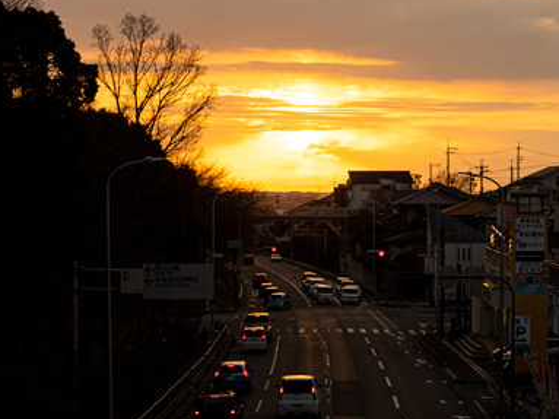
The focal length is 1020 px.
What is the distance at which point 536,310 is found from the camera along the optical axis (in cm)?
5186

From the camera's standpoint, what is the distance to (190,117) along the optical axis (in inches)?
2127

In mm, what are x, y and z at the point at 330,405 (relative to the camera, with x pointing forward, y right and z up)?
(47593, 2378, -9124)

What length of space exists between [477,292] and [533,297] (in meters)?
23.9

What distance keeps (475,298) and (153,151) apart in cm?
3033

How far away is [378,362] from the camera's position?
206 ft

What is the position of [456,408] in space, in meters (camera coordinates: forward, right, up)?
(47.39, 8.16, -9.19)

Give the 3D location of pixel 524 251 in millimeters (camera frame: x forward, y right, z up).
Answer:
(48023, 11408, -1983)

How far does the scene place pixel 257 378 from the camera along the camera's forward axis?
184ft

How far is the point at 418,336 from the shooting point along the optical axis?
256ft

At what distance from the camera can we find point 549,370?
138 feet

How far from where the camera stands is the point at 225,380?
165ft

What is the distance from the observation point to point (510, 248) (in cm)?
5178

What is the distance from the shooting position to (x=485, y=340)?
7010 cm
